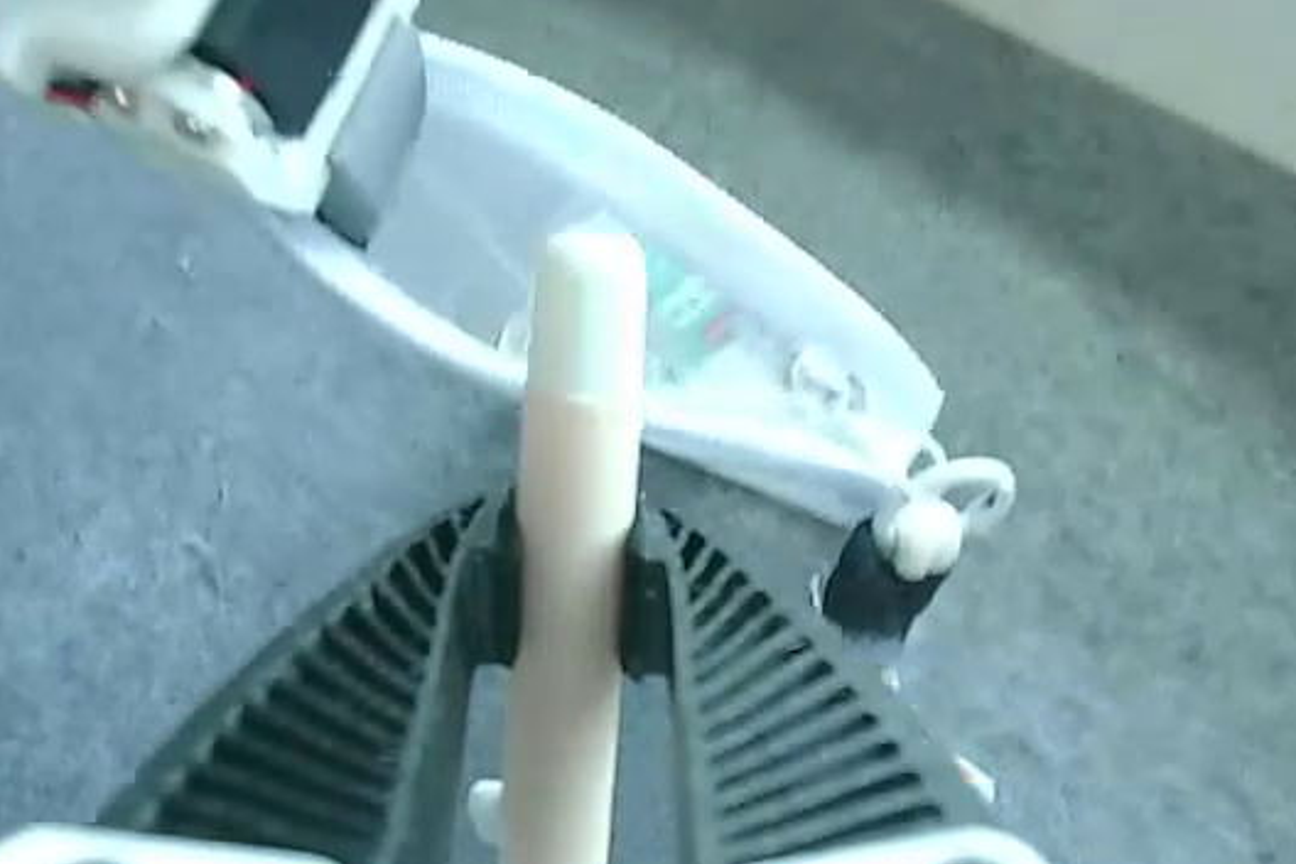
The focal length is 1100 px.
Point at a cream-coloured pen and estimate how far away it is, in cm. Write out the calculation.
Position in the image: (570, 433)
Endpoints: (521, 561), (622, 567)
Size in the image = √((622 - 521)² + (567 - 561)²) = 101 px
True size ≈ 1.1 cm
Distance = focal length × true size / size in the image = 1100 × 1.1 / 101 = 12.0 cm
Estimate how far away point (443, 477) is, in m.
0.359
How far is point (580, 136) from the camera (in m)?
0.244
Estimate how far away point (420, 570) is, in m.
0.115
